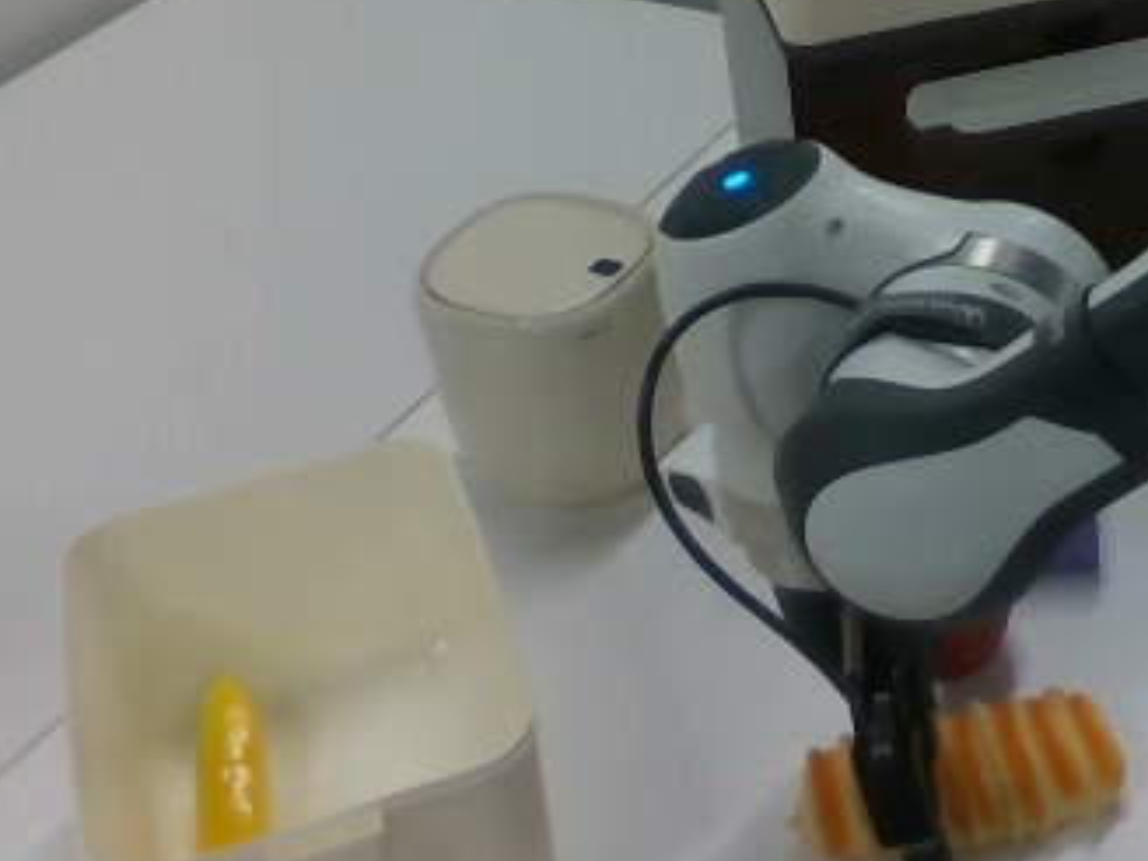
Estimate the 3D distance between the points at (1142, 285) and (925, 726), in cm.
33.6
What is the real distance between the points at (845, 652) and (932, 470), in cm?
22.0
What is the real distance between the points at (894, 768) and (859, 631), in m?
0.059
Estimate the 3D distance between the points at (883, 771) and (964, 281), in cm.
24.2
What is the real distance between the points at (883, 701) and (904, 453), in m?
0.243
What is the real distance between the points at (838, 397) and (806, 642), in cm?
20.5
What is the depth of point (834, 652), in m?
0.905
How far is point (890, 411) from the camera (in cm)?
72.1
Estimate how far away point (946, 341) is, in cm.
75.3
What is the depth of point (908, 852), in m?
0.947
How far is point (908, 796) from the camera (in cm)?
90.4
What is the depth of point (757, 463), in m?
0.850
